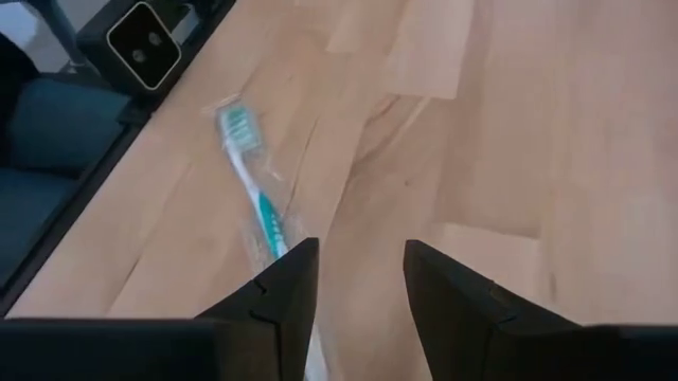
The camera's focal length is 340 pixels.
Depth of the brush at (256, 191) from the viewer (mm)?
Roughly 186 millimetres.
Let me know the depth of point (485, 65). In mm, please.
Roughly 207 millimetres.
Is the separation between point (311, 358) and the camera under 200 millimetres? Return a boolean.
True
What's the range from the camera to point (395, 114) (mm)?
Roughly 199 millimetres.
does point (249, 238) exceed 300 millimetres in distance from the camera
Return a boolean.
False
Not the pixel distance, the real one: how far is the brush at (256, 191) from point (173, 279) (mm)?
Roughly 60 millimetres.
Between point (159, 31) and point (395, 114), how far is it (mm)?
Roughly 166 millimetres.
